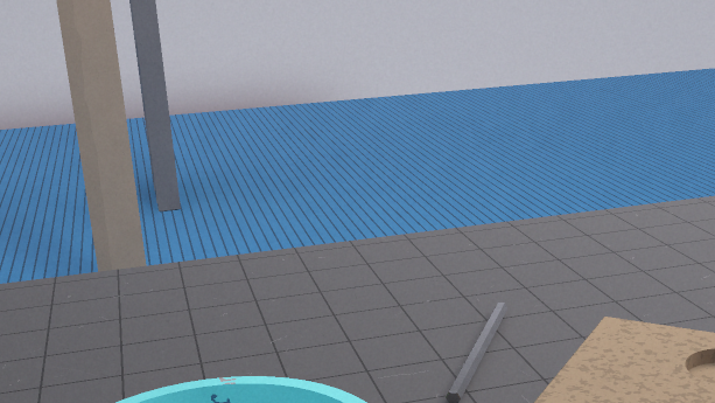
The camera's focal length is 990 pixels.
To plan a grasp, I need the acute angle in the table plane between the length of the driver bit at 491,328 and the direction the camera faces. ~20°
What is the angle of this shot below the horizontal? ~16°
